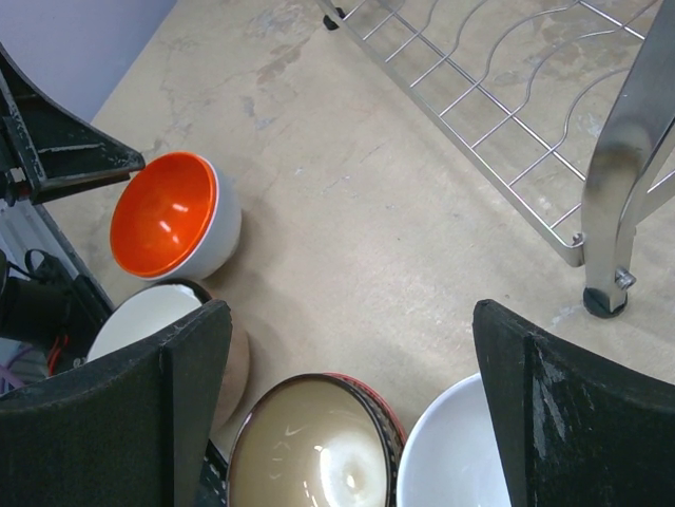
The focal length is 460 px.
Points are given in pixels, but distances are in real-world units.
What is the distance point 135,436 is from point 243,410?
29.7 centimetres

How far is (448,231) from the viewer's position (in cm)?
33.1

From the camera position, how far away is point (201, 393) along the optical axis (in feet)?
0.40

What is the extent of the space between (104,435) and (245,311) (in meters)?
0.33

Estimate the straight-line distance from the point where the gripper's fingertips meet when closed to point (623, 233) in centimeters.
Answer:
10.8

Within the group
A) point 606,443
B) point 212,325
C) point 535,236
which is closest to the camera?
point 606,443

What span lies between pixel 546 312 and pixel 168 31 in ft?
2.06

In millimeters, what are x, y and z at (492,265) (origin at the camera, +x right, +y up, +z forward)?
(105, -8, 306)

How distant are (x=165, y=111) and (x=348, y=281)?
1.228ft

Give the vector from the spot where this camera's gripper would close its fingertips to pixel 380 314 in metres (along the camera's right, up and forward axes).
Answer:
(0.027, -0.027, 0.185)

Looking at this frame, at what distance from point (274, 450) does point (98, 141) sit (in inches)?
10.44

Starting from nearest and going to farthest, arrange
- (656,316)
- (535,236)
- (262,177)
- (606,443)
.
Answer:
(606,443) < (656,316) < (535,236) < (262,177)

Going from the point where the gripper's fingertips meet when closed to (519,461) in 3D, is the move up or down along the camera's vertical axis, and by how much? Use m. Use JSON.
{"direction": "down", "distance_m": 0.032}

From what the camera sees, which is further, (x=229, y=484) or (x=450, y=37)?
(x=450, y=37)

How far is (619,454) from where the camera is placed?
2.57 inches

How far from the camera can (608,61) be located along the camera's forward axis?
1.032ft

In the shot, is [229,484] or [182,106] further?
[182,106]

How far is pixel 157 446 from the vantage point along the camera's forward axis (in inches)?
3.78

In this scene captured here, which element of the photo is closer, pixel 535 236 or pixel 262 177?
pixel 535 236

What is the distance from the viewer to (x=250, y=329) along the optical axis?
1.282 feet

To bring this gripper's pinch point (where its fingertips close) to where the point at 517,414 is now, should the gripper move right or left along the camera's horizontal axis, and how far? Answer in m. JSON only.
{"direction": "right", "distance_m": 0.038}

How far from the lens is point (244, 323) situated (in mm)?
397

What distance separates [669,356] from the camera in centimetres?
23.8

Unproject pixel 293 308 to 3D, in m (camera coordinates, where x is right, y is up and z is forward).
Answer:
(-0.036, -0.045, 0.376)

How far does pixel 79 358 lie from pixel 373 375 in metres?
0.33

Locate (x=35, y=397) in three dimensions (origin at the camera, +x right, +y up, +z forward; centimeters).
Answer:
(-4.7, -2.3, 7.3)

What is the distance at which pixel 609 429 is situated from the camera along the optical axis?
0.224ft
